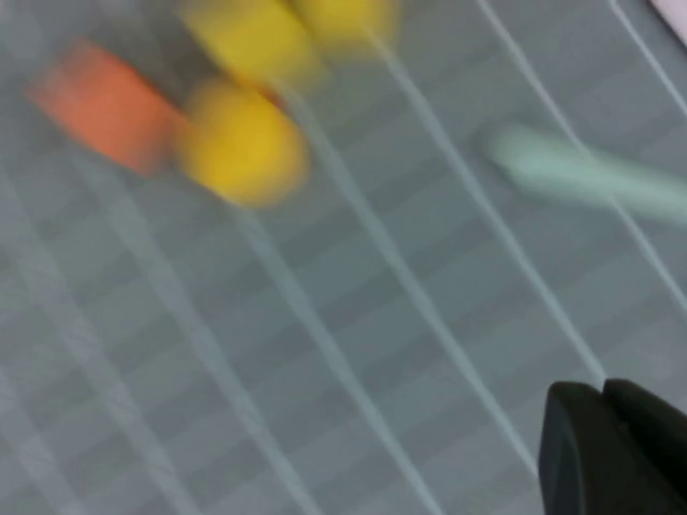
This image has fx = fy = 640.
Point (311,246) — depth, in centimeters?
31.4

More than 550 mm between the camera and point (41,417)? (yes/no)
No

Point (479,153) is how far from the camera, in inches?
11.8

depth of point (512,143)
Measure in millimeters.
297

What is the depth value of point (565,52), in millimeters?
295

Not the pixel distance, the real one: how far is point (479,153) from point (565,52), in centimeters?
5.9

